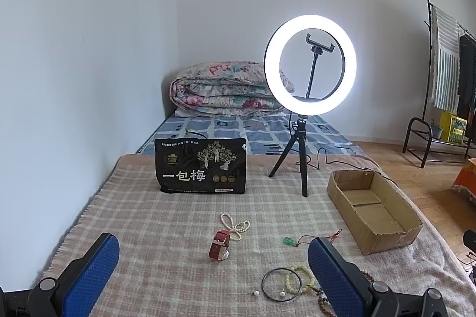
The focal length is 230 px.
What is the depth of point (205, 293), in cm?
34.4
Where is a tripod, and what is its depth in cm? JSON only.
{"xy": [302, 151], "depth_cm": 58.3}
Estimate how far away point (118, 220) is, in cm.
50.7
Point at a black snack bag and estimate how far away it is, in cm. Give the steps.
Pixel: (200, 166)
Endpoints: (154, 165), (245, 166)
Span in the image = sqrt((245 - 154)**2 + (166 - 165)**2) = 91 px
Real span ~ 23.7 cm
Distance = focal length * real span / span in the image = 230 * 23.7 / 91 = 59.9 cm
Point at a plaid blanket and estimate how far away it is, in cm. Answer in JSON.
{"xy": [173, 308], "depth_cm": 31.7}
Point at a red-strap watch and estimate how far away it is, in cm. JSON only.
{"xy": [219, 250], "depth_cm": 38.2}
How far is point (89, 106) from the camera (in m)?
0.561
